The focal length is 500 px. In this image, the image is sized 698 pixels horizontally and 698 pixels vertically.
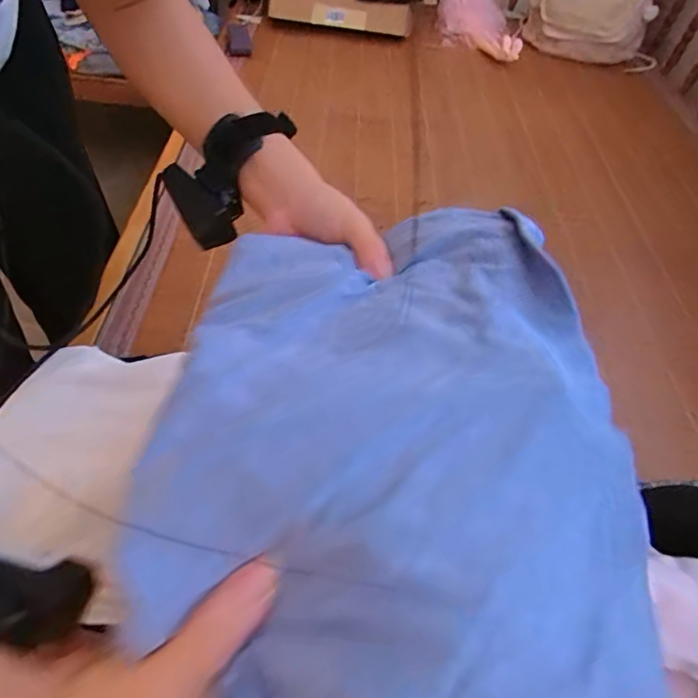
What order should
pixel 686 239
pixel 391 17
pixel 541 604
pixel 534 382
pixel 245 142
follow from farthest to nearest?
pixel 391 17
pixel 686 239
pixel 245 142
pixel 534 382
pixel 541 604

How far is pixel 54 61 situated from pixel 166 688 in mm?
534

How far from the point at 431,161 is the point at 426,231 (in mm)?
768

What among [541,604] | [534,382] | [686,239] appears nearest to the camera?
[541,604]

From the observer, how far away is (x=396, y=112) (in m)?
1.050

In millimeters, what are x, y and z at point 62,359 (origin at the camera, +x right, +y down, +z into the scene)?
(-280, 10, 480)

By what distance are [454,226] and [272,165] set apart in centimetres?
13.3

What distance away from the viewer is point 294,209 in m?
0.323

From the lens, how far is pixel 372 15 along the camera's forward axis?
48.26 inches

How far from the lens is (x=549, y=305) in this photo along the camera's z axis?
24.3 centimetres

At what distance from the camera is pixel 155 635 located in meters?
0.183

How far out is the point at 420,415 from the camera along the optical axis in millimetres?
200

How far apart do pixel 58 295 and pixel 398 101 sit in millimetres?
873

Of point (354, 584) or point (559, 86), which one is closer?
point (354, 584)

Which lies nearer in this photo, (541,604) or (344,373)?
(541,604)

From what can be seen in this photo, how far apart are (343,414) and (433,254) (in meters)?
0.118

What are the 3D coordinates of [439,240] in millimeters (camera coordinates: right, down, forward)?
(50, -61, 281)

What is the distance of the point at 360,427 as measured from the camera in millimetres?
199

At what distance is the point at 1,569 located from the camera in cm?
23.2

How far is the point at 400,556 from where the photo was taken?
0.573 ft

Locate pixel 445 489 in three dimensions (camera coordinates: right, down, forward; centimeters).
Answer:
(3.3, 4.8, 18.5)

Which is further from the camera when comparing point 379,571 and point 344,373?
point 344,373

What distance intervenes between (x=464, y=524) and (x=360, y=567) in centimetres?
3.8
